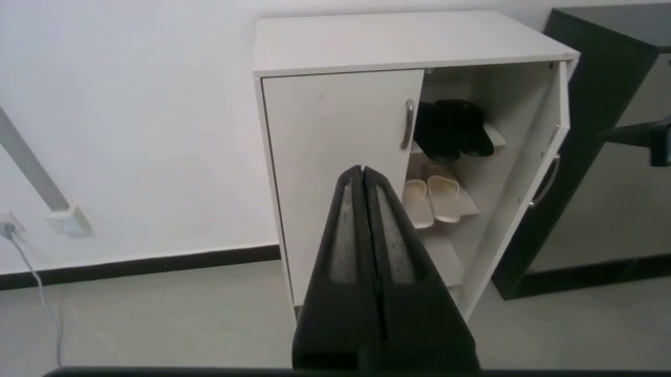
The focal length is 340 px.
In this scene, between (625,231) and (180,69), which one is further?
(625,231)

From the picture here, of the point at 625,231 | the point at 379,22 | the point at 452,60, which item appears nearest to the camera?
the point at 452,60

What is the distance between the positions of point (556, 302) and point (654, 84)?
66.9 centimetres

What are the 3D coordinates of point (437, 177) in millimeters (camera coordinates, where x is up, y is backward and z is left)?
(37, -826, -248)

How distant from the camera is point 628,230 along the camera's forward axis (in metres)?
0.85

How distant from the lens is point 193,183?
0.84m

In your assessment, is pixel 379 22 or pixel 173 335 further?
pixel 173 335

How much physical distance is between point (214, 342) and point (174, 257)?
271mm

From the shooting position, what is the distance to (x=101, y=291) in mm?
976

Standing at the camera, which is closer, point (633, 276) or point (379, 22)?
point (379, 22)

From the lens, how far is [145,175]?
799mm

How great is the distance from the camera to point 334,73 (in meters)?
0.45

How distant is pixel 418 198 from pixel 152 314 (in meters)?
0.78

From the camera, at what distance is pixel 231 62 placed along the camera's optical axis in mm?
662

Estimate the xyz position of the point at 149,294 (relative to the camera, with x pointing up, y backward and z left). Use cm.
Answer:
(-29.0, -97.1, 52.5)

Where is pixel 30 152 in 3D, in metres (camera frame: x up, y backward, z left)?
(0.085, -0.716, 0.636)

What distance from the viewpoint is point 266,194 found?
0.89 meters

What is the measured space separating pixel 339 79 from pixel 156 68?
40.7cm

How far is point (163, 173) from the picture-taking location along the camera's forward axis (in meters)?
0.80

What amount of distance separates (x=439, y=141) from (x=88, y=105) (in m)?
0.69

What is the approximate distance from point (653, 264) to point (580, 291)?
23.3 centimetres

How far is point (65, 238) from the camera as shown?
2.906 ft

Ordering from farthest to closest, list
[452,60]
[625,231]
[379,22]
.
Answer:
[625,231]
[379,22]
[452,60]
